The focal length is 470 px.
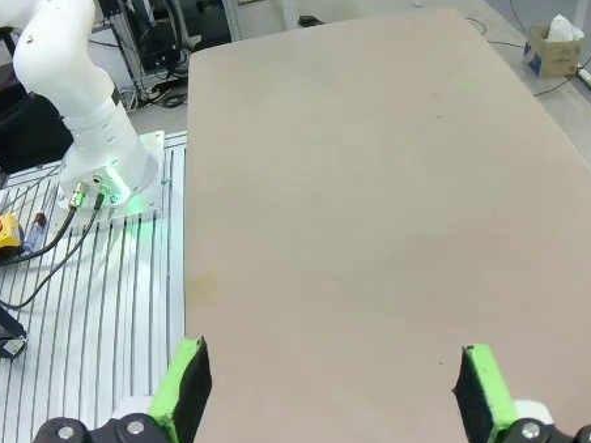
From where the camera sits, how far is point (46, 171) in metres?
0.98

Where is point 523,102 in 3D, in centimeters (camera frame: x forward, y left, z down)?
(72.0, -39.2, -20.2)

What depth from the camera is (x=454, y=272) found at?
1.772 feet

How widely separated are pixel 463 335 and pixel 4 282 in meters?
0.81

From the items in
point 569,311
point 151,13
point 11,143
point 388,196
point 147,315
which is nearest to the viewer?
point 569,311

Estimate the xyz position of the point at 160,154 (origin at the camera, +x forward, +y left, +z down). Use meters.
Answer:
(0.934, 0.280, -0.136)

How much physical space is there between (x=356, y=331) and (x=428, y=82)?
48.6 centimetres

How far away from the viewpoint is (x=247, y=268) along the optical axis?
586mm

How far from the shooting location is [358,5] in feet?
9.57

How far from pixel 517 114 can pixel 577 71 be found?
6.532 ft

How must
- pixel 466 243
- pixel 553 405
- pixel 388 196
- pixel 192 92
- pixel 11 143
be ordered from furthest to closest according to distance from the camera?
pixel 11 143 > pixel 192 92 > pixel 388 196 > pixel 466 243 > pixel 553 405

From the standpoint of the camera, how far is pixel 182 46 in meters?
2.39

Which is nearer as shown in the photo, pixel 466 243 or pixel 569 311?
pixel 569 311

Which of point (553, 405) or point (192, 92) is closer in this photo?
point (553, 405)

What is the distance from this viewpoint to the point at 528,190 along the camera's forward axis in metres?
0.60

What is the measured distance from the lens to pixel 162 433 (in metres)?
0.09

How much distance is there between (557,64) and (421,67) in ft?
6.06

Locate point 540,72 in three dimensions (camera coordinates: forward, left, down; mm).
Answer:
(2177, -1313, -788)

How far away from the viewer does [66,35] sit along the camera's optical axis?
601 mm

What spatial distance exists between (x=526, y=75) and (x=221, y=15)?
1.77 m

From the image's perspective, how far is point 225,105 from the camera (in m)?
0.81

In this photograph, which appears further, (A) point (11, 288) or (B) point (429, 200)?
(A) point (11, 288)

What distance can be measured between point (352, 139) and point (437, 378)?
39.0 cm
